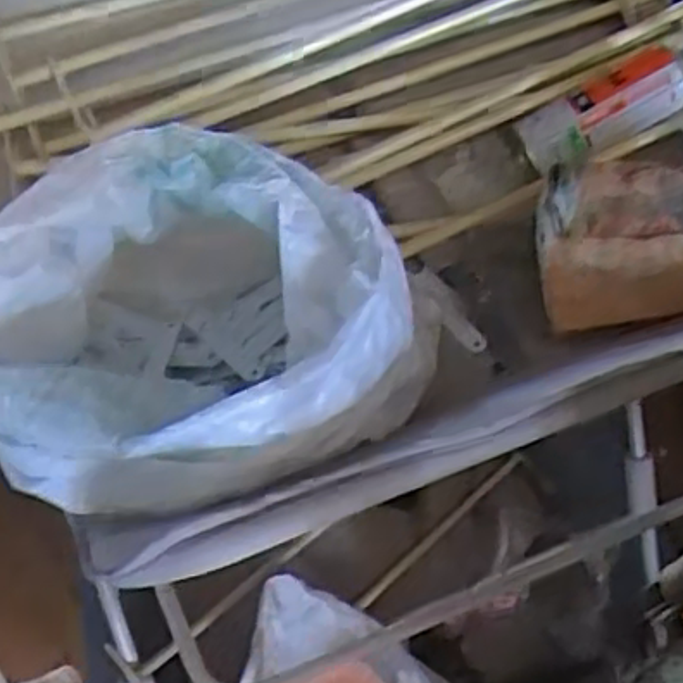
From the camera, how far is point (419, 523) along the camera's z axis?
1.392 metres

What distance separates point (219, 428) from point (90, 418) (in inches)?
3.68

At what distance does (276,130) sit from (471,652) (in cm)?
79.2

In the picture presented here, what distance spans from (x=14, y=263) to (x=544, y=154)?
0.517 metres

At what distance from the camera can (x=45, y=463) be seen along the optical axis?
0.640 m

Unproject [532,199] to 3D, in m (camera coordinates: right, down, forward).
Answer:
(0.175, -0.130, 0.902)

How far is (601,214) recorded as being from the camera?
76.9cm

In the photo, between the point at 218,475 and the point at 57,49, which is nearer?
the point at 218,475

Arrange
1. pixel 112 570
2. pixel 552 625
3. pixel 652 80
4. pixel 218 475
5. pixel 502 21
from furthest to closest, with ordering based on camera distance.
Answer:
1. pixel 552 625
2. pixel 502 21
3. pixel 652 80
4. pixel 218 475
5. pixel 112 570

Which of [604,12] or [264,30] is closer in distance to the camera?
[264,30]

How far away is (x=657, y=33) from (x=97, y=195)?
60.7cm

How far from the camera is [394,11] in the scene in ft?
3.043

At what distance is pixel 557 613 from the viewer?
1.347 metres

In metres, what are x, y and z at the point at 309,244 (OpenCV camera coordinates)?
(-0.020, -0.062, 0.627)

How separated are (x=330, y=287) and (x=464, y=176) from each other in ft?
1.235

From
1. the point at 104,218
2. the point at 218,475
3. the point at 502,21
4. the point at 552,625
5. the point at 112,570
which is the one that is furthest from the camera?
the point at 552,625

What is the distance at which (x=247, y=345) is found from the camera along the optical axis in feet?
2.452

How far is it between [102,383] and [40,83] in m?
0.374

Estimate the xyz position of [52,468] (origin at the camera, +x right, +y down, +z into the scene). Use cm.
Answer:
(-18.8, 8.2, 63.9)

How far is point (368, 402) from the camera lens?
2.083 ft

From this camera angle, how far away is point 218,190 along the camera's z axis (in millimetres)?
656

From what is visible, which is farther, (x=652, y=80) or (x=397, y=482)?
(x=652, y=80)

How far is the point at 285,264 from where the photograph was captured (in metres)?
0.630
